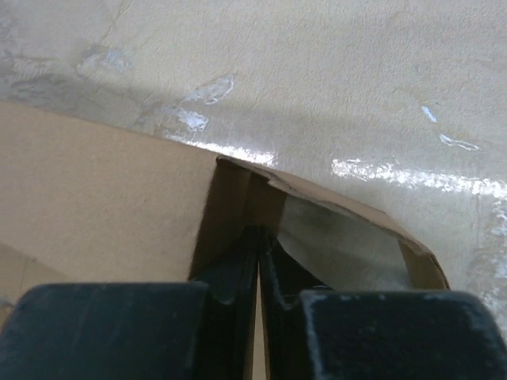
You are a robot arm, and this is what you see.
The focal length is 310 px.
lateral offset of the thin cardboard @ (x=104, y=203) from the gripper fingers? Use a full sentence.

The left/right gap between the gripper fingers and the thin cardboard @ (x=104, y=203) measures 4.6 cm left.

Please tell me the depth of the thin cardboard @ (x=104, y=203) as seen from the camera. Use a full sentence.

The distance between the lens and the thin cardboard @ (x=104, y=203) is 9.4 cm.

